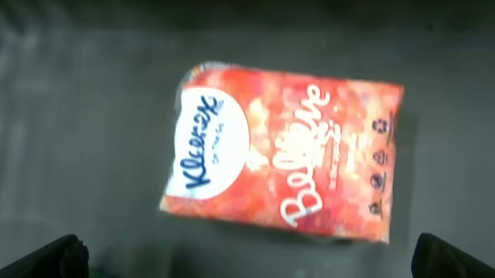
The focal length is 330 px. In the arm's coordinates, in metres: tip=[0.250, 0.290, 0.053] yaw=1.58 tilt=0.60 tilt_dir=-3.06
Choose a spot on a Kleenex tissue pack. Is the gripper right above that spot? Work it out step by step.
Kleenex tissue pack: at (285, 161)
Going straight down, the gripper lands at: (251, 235)
Offset right in the picture ~ 0.011 m
Offset up in the picture ~ 0.027 m
Picture right, in the arm's axes = (cos(yaw), sin(yaw)) = (cos(1.58), sin(1.58)) = (-0.009, 1.000)
Picture up, in the arm's axes = (-sin(yaw), cos(yaw)) = (-1.000, -0.009)
Move = offset right * picture right + offset up * picture up = 0.011 * (-0.009, 1.000) + 0.027 * (-1.000, -0.009) = (-0.027, 0.011) m
New position = tip + move = (0.250, 0.290) + (-0.027, 0.011) = (0.223, 0.301) m
Length of the move = sqrt((-0.027)**2 + 0.011**2) = 0.029 m
Lined up (within 0.02 m)? 0.029 >= 0.02, so no
